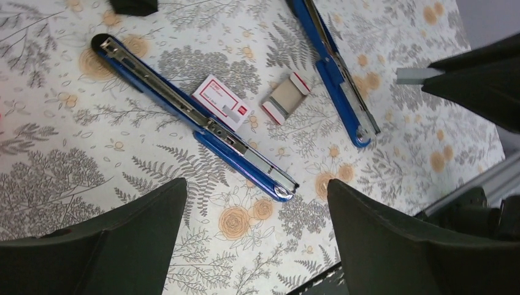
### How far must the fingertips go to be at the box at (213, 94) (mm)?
200mm

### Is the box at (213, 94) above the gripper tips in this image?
yes

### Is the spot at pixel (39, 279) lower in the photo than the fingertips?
yes

